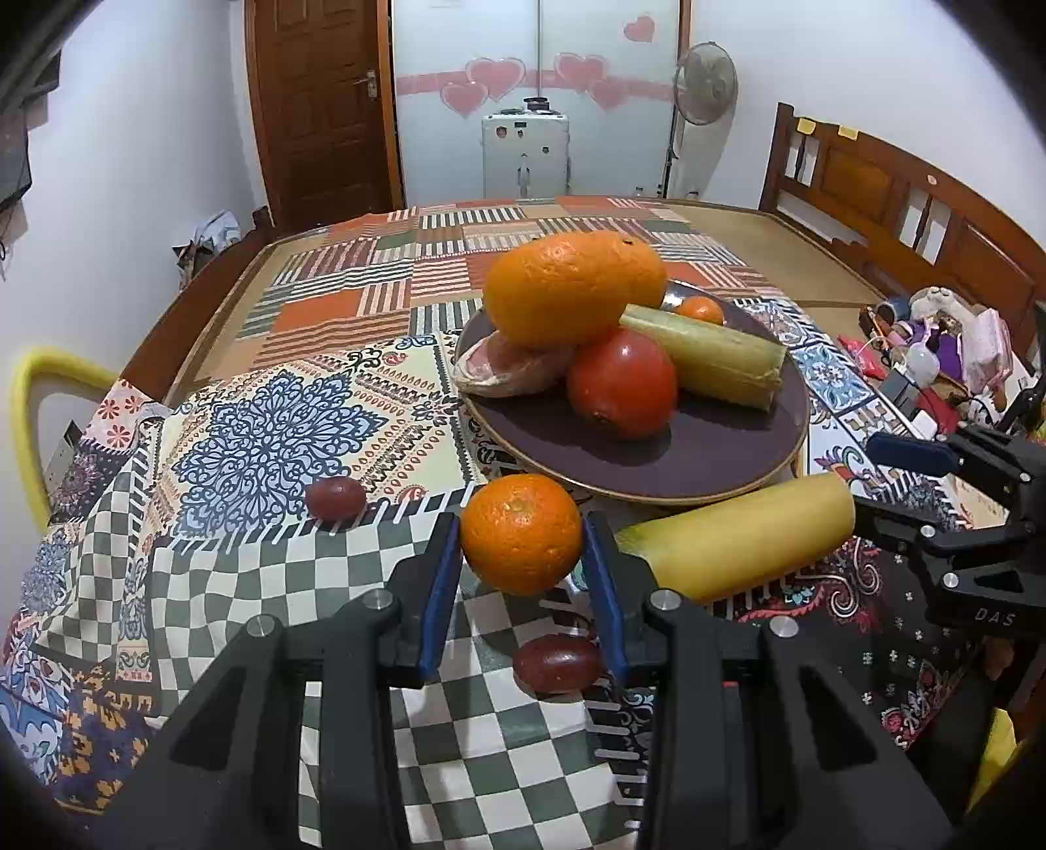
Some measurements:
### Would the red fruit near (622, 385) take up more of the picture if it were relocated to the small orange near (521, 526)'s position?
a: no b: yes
b: yes

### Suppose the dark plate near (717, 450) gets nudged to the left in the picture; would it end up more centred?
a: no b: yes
b: yes

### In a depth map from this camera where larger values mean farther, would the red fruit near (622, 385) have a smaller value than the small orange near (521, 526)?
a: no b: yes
a: no

